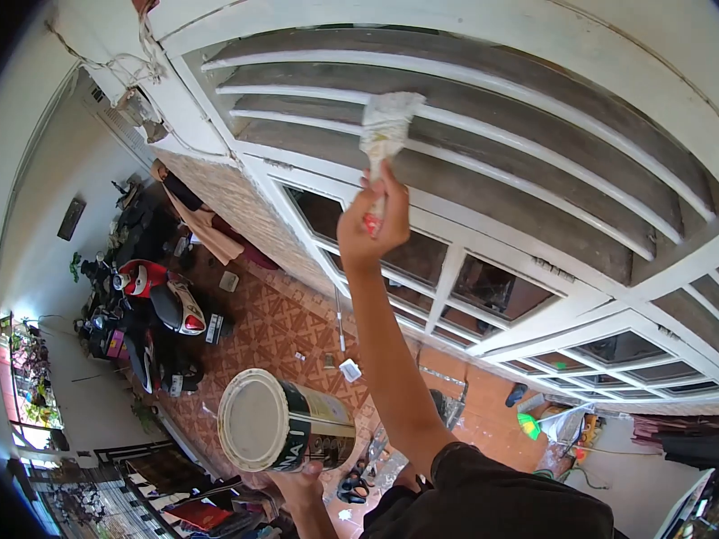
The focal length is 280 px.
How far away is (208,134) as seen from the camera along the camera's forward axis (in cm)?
61.9

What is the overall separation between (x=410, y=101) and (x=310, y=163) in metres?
0.26

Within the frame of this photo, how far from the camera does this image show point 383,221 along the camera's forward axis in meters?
0.30

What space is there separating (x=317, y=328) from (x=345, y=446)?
2181mm

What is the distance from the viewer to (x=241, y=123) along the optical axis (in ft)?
1.76

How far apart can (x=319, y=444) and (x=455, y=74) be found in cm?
41.7

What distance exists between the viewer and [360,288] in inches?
13.93

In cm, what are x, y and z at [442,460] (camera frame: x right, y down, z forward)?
(9.1, 22.3, 25.4)

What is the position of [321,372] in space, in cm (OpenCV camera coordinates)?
(-34.1, 88.9, 225.6)

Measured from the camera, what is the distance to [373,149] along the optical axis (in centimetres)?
30.8

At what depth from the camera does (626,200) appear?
0.21 m

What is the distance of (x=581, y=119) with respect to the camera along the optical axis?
0.575 ft

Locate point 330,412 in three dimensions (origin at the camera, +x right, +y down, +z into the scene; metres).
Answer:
(-0.034, 0.159, 0.278)

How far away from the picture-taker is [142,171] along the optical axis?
8.240ft

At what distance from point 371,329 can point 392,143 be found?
23.3 centimetres

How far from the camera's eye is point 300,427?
22.2cm
